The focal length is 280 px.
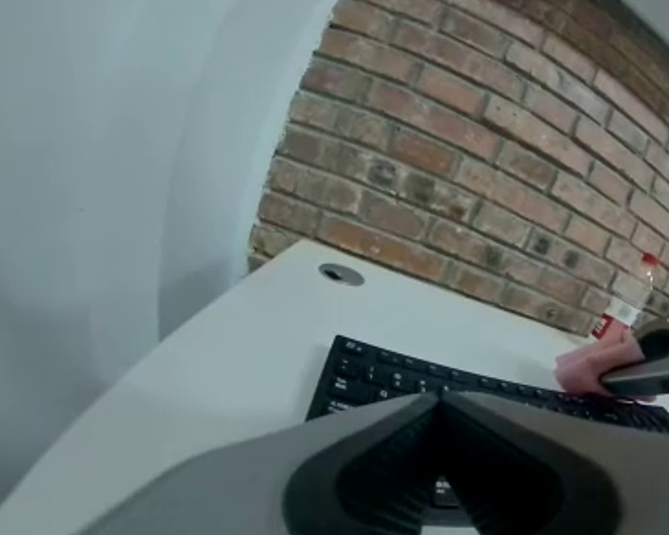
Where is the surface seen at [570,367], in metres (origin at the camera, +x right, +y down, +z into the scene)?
(0.234, 0.110, 0.204)

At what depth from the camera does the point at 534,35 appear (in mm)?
303

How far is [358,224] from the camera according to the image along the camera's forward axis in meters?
0.472

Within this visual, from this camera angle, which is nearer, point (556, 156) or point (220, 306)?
point (220, 306)

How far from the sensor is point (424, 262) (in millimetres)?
466

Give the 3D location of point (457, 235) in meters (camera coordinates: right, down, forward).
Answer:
(0.208, -0.057, 0.440)

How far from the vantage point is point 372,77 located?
0.397 m

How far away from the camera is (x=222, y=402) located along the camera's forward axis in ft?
0.552

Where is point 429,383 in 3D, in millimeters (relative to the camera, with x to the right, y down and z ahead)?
(65, 87, 184)

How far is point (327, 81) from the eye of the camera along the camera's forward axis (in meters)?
0.415

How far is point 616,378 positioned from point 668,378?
0.052m

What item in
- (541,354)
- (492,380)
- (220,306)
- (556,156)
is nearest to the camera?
(492,380)

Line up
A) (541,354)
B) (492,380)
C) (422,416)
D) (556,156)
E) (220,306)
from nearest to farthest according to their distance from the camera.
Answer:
(422,416)
(492,380)
(220,306)
(541,354)
(556,156)

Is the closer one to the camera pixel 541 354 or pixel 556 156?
pixel 541 354

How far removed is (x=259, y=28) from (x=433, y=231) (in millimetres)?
396

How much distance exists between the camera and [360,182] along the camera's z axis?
17.75 inches

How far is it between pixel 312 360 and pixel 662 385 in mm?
324

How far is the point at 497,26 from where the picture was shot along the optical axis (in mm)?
318

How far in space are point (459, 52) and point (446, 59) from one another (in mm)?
27

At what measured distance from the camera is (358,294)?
0.361m

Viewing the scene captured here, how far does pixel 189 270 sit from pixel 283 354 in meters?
0.261

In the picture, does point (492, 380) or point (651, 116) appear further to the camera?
point (651, 116)

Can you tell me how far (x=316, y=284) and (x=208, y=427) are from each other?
0.221 m
